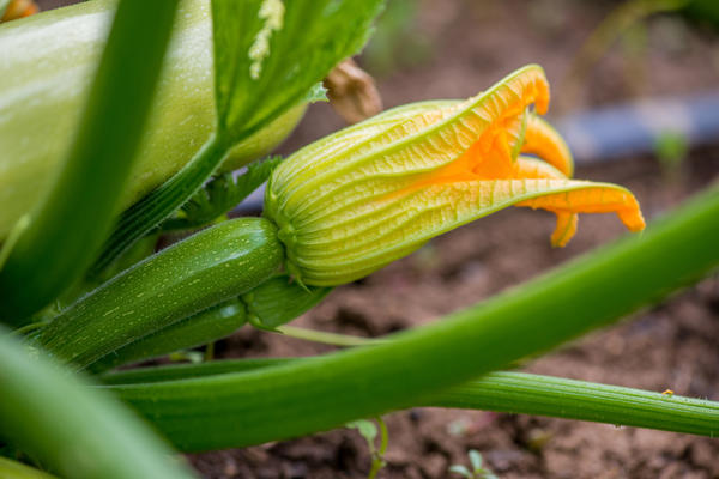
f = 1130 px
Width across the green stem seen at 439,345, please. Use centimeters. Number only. 1.6
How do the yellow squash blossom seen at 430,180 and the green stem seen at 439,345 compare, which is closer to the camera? green stem
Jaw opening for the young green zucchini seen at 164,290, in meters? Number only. 0.023
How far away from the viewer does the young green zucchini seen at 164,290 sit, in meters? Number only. 0.370
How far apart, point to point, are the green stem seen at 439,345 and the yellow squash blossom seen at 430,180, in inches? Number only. 3.9
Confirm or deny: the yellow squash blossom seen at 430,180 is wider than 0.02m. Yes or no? yes
